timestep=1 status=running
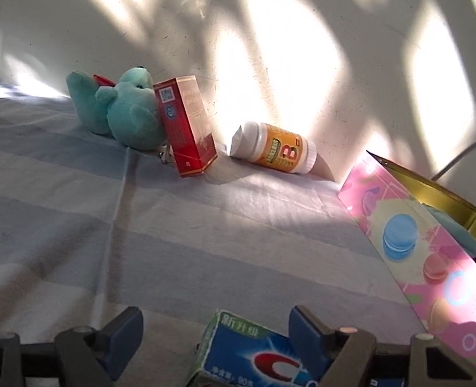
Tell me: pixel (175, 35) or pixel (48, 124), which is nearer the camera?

Pixel (48, 124).

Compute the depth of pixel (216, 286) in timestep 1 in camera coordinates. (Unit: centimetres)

Approx. 21 centimeters.

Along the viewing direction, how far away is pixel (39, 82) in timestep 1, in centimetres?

Approx. 39 centimeters.

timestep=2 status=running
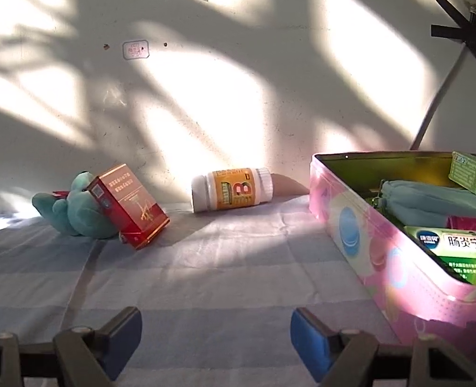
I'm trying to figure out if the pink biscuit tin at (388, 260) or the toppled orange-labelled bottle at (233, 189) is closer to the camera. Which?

The pink biscuit tin.

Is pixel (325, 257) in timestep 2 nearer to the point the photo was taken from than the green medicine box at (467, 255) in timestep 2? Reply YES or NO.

NO.

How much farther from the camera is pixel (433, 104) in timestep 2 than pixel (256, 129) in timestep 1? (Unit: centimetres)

6 centimeters.

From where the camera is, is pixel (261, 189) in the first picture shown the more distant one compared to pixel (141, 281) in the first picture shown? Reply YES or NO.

YES.

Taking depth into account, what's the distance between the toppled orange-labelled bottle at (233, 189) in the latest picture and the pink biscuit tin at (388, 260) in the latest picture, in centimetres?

Approx. 24 centimeters.

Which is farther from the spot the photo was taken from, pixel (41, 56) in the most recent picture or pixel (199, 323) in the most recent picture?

Pixel (41, 56) in the most recent picture.

